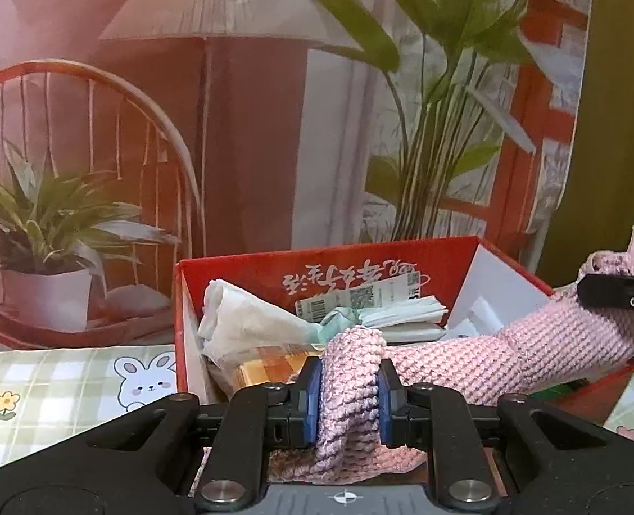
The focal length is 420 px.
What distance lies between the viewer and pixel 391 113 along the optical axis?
0.46 m

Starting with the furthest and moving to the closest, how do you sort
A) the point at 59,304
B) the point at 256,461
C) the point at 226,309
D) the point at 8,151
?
the point at 59,304
the point at 8,151
the point at 226,309
the point at 256,461

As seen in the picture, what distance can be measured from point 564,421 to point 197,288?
31.0 centimetres

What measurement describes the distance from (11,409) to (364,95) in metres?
0.50

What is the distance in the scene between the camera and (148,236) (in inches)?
17.81

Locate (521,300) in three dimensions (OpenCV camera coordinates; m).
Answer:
(0.183, 0.038, 0.344)

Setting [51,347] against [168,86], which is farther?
[51,347]

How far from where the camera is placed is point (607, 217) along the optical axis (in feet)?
1.98

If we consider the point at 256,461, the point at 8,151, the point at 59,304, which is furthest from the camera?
the point at 59,304

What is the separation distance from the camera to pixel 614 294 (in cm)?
18.5

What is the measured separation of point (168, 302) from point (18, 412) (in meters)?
0.24

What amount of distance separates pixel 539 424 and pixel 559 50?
0.54 m

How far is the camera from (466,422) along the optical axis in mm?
81

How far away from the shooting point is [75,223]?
42.2 cm

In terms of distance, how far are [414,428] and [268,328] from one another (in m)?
0.21

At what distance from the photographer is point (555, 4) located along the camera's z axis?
403 millimetres

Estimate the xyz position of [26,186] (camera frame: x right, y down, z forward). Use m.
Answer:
(-0.335, -0.082, 0.392)

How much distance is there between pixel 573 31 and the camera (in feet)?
1.38

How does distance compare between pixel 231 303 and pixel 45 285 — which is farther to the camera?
pixel 45 285

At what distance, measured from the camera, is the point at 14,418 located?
30.3 centimetres

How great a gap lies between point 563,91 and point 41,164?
2.131ft

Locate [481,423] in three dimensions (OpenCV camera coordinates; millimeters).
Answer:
(38, 38, 87)
